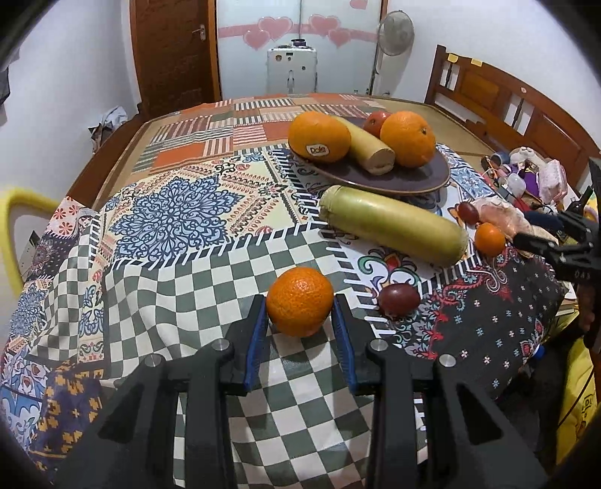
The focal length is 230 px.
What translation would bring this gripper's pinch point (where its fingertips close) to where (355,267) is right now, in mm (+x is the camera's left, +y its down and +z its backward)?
(-39, -17, -31)

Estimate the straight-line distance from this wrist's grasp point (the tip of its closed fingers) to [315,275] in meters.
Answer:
0.027

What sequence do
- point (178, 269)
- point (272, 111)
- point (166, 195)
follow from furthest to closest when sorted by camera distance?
point (272, 111)
point (166, 195)
point (178, 269)

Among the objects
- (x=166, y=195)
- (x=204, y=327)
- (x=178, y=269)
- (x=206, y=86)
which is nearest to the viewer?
(x=204, y=327)

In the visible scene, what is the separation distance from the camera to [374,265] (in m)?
0.162

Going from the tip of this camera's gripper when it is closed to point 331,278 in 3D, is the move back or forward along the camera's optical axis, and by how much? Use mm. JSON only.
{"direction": "forward", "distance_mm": 25}

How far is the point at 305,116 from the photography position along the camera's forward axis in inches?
7.76

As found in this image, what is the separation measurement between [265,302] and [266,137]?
0.700m

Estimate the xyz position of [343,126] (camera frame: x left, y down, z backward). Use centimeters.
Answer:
(-4.1, -11.2, -20.2)

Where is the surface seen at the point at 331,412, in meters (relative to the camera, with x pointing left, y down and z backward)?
(-0.016, 0.090, -0.097)

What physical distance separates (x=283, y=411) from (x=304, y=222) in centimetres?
14.2

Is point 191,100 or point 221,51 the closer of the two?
point 221,51

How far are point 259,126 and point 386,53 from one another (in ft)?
4.602

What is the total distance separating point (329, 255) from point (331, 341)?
0.065 meters

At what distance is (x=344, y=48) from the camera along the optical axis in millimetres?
1504

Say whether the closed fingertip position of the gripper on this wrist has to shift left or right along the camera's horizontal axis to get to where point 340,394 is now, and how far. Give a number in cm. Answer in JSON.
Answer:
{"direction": "right", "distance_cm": 2.2}

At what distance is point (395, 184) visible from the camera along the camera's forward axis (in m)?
0.213

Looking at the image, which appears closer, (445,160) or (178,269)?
(178,269)

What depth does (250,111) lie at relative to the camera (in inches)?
34.56

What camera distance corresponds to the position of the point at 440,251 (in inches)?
5.49

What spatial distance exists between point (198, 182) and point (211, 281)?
0.135 meters

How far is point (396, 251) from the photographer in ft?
0.561

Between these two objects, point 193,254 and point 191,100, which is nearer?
point 193,254

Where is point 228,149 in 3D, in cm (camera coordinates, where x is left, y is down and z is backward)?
(22.4, -28.7, -64.8)

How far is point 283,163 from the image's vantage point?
255 mm

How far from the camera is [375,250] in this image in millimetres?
171

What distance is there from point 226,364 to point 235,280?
89 millimetres
